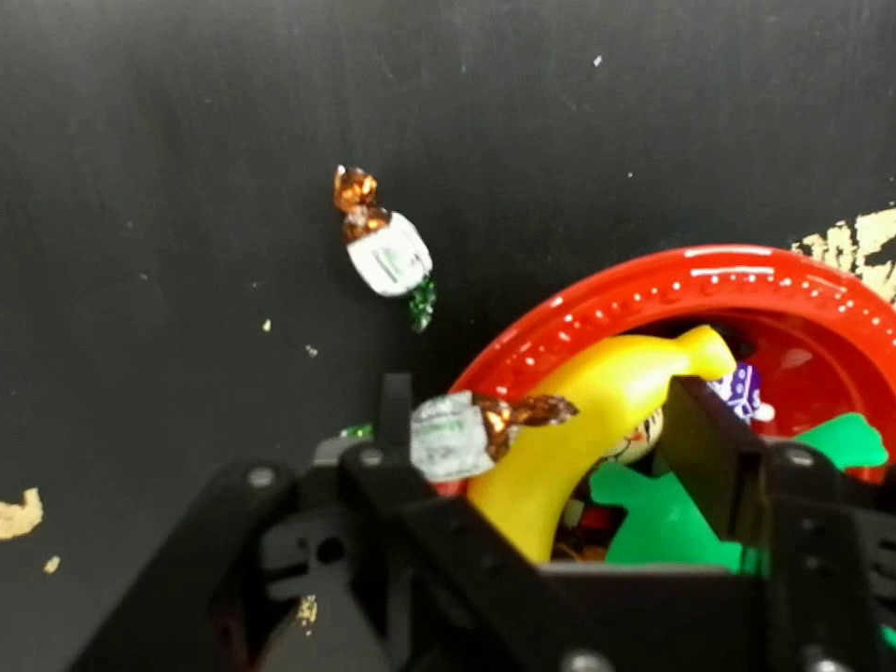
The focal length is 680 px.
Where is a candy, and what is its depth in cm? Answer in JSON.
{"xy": [384, 244], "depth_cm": 19.9}
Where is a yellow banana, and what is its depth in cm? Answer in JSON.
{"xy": [612, 379], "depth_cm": 18.2}
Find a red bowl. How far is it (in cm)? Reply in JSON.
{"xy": [840, 357], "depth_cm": 20.3}
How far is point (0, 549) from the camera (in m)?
0.24
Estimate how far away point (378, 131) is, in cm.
20.5
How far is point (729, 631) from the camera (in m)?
0.09
